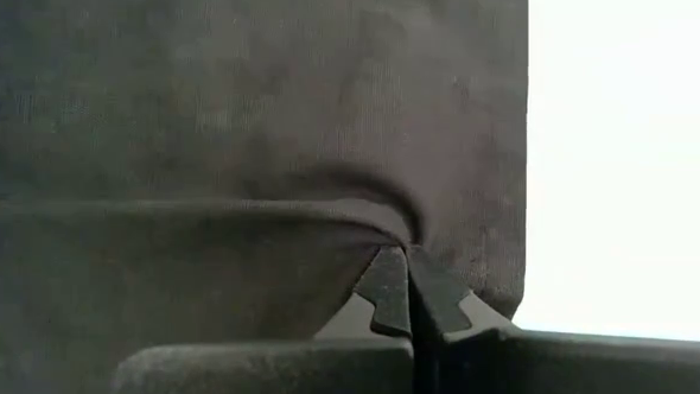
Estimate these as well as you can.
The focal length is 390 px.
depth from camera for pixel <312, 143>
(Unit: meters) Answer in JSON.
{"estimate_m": 0.121}
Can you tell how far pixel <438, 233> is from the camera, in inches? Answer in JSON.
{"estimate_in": 4.9}
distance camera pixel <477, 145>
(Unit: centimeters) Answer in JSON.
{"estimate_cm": 13.4}
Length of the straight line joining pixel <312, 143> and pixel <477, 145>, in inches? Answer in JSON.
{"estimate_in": 2.3}
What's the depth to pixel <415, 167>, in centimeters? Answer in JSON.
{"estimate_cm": 12.5}
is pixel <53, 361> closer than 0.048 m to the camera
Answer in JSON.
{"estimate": false}
